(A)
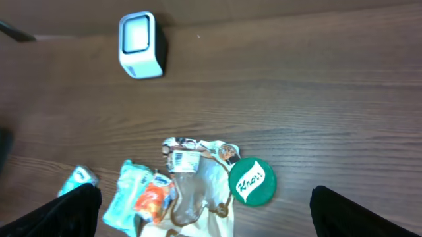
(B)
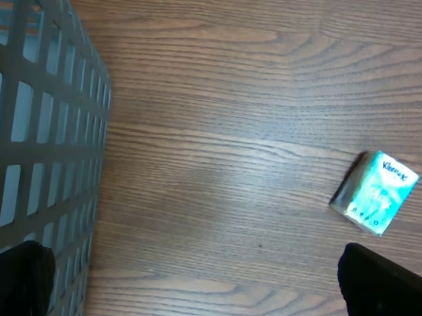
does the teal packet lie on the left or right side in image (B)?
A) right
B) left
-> A
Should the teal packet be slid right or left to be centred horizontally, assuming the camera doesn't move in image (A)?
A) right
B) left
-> A
